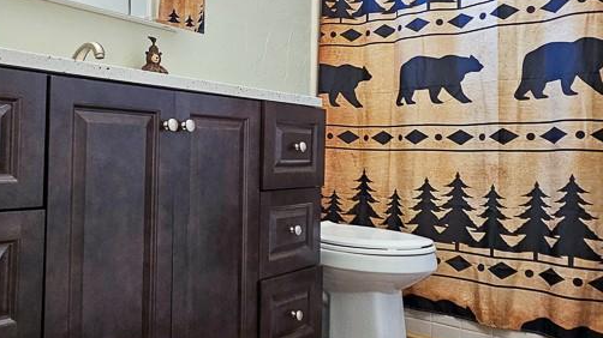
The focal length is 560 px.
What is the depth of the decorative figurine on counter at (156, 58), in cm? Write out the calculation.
Endpoints: (154, 37), (154, 73)
Physical size ≈ 10.7 cm
Size in the image = 73 - 37 = 36 px
Distance = focal length · physical size / size in the image = 560 · 10.7 / 36 = 166.4 cm
